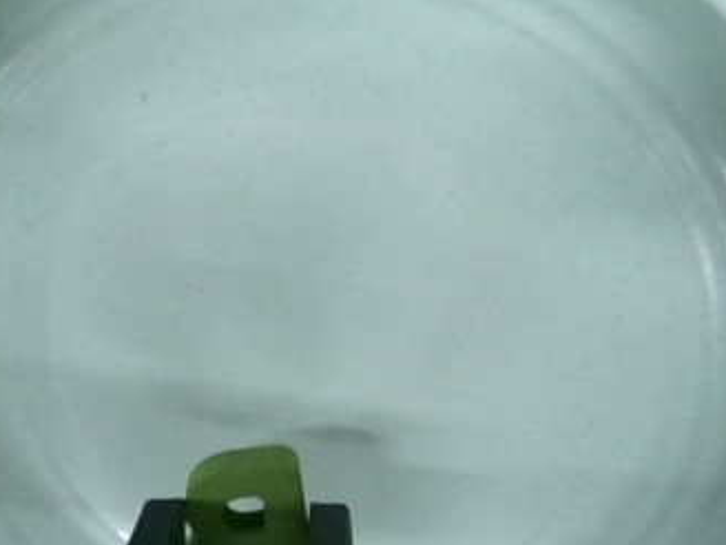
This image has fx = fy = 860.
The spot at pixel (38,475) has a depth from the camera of 18.0 centimeters.
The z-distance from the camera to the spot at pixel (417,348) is 16.9 centimeters.
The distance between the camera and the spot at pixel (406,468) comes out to 17.8 centimeters.
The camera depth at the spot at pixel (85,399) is 17.5 centimeters.
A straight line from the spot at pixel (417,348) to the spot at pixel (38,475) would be 8.6 centimeters long.
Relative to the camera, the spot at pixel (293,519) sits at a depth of 15.3 centimeters.
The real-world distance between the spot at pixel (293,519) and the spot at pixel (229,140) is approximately 6.9 centimeters.
